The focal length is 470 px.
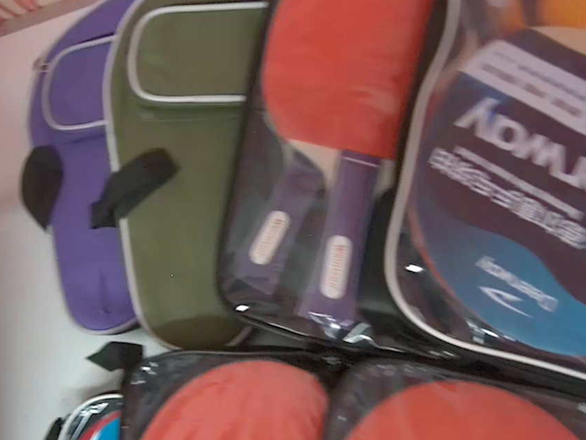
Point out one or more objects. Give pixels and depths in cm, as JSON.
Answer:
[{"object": "green case", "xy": [183, 141], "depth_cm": 33.9}, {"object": "purple case", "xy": [75, 141], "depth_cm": 38.0}, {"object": "red paddle pack", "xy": [343, 106], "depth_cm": 31.1}]

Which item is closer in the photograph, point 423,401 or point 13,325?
point 423,401

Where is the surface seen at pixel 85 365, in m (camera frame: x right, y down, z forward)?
(-0.164, 0.107, 0.344)

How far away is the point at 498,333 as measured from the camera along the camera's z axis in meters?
0.254

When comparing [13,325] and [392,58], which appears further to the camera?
[13,325]

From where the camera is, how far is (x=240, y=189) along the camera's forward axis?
305 mm

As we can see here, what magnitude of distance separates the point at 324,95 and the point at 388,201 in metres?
0.082

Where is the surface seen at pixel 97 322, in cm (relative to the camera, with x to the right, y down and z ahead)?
(-14.8, 7.2, 33.0)

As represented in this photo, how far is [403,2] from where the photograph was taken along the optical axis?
12.89 inches

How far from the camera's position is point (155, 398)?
11.04 inches

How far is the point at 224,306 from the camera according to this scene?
0.286 m

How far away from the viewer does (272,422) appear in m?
0.264

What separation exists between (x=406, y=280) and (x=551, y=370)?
7.9 cm

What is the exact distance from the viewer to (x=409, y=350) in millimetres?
276

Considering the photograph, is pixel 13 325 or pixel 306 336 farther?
pixel 13 325

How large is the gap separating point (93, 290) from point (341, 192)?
0.645ft

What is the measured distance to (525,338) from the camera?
0.834ft

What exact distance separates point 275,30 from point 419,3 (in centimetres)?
9.4
